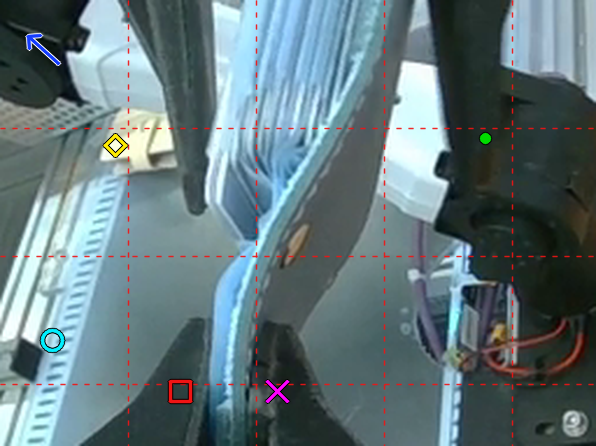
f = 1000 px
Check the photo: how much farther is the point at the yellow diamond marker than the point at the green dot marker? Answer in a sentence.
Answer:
The camera's distance to the point at the yellow diamond marker is greater than its distance to the point at the green dot marker by 724 mm.
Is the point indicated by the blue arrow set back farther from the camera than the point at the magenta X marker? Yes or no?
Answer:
yes
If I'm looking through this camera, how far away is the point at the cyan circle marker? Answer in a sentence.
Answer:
From the lens, the point at the cyan circle marker is about 837 mm away.
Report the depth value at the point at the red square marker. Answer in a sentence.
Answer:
Along the camera's viewing axis, the point at the red square marker is 111 mm out.
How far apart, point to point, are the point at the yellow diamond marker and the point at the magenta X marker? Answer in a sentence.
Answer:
The estimated distance from the point at the magenta X marker to the point at the yellow diamond marker is 805 mm.
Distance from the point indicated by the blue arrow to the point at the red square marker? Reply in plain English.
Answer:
Straight-line distance, the point at the red square marker to the point indicated by the blue arrow: 403 mm.
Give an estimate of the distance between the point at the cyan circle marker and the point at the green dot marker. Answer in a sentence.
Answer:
The 3D distance between the point at the cyan circle marker and the point at the green dot marker comes to 717 mm.
